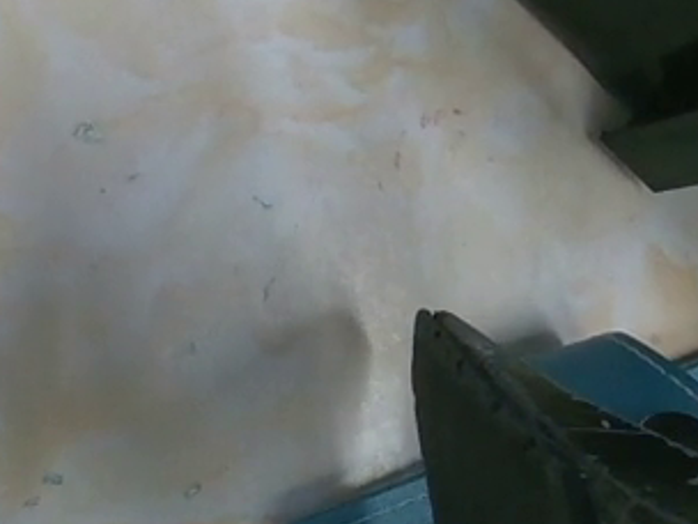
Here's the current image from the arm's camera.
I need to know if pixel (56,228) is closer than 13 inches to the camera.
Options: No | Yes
Yes
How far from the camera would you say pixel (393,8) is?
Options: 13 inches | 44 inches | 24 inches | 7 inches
7 inches
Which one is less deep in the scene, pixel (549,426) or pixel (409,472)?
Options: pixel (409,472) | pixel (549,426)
pixel (549,426)
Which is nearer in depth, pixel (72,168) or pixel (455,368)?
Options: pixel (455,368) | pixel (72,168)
pixel (455,368)
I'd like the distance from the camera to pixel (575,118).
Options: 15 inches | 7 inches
7 inches
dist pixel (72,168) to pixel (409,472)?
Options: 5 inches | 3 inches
3 inches
